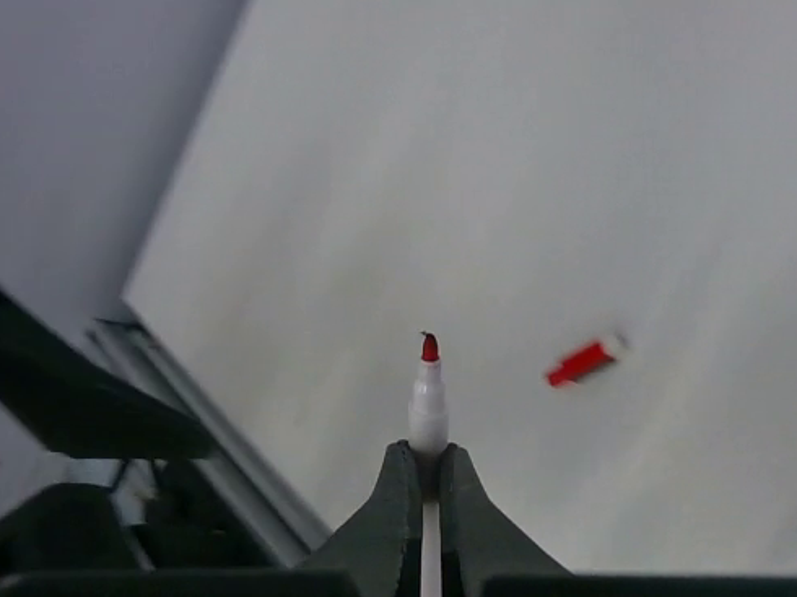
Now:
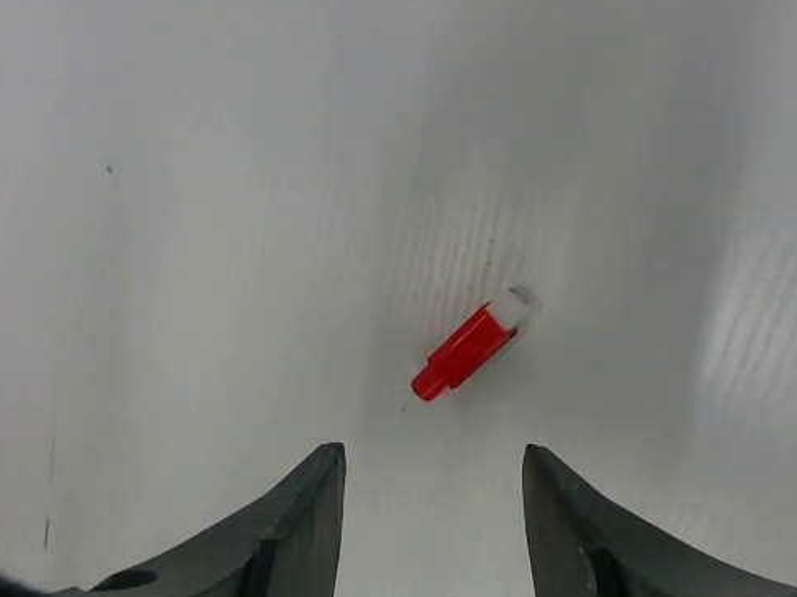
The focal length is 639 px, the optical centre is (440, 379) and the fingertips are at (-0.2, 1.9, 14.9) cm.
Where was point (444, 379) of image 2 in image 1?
[565, 372]
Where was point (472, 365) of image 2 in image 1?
[584, 371]
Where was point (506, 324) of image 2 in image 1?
[609, 353]
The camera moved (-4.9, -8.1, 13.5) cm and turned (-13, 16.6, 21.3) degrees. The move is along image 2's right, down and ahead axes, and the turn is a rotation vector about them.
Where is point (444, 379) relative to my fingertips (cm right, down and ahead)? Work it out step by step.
In image 1: (565, 372)
Lens distortion: small
Corrected for the turn = (565, 372) rotated by (13, -16.6, -21.3) degrees = (344, 216)
Parallax in y = 216 - 379 = -163 px
Pixels from centre = 216 - 379 = -163 px
Depth = (focal length · move down - pixels from centre · move ahead) / parallax = (639 · (-8.1) - (-163) · 13.5) / (-163) = (-5175.9 - (-2200.5)) / (-163) = -2975.4 / (-163) = 18.3 cm
Right of the camera = (x - centre x) · depth / focal length = (444 - 440) · 18.3 / 639 = 0.1 cm
Down from the camera = (y - centre y) · depth / focal length = (379 - 379) · 18.3 / 639 = 0.0 cm
Offset = (right, down, depth) - fingertips = (0.1, 0.0, 18.3) - (-0.2, 1.9, 14.9) = (0.3, -1.9, 3.4) cm
If I closed now, would that point be between the fingertips? no
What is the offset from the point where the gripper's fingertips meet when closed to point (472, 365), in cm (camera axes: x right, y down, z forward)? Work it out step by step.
In image 1: (584, 371)
Lens distortion: small
Corrected for the turn = (584, 371) rotated by (13, -16.6, -21.3) degrees = (361, 208)
Parallax in y = 208 - 365 = -157 px
Pixels from centre = 208 - 379 = -171 px
Depth = (focal length · move down - pixels from centre · move ahead) / parallax = (639 · (-8.1) - (-171) · 13.5) / (-157) = (-5175.9 - (-2308.5)) / (-157) = -2867.4 / (-157) = 18.3 cm
Right of the camera = (x - centre x) · depth / focal length = (472 - 440) · 18.3 / 639 = 0.9 cm
Down from the camera = (y - centre y) · depth / focal length = (365 - 379) · 18.3 / 639 = -0.4 cm
Offset = (right, down, depth) - fingertips = (0.9, -0.4, 18.3) - (-0.2, 1.9, 14.9) = (1.1, -2.3, 3.4) cm
If I closed now, would that point be between the fingertips? no
